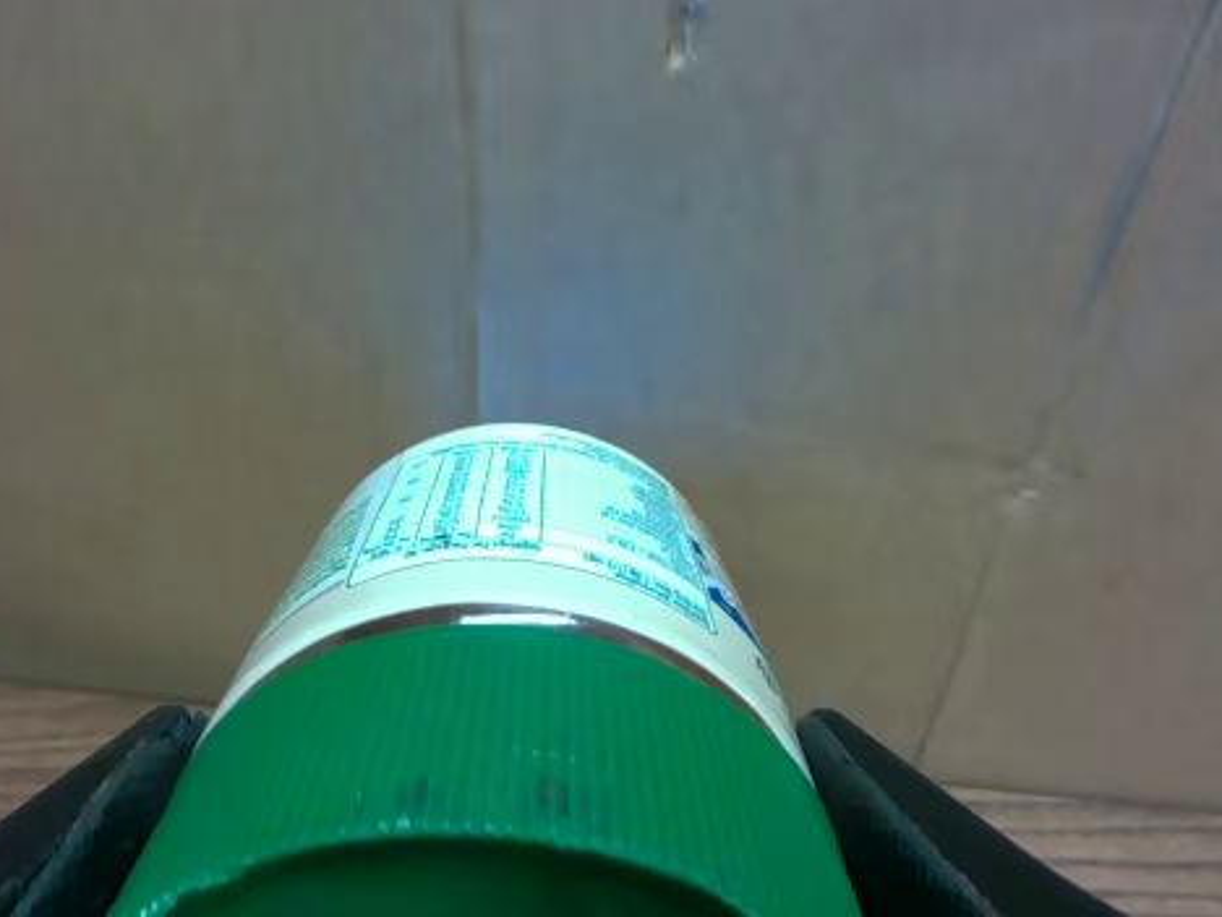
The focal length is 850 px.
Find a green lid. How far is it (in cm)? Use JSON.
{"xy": [486, 769], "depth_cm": 6.9}
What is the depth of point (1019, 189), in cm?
17.7
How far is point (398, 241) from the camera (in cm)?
20.7
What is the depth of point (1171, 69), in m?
0.161
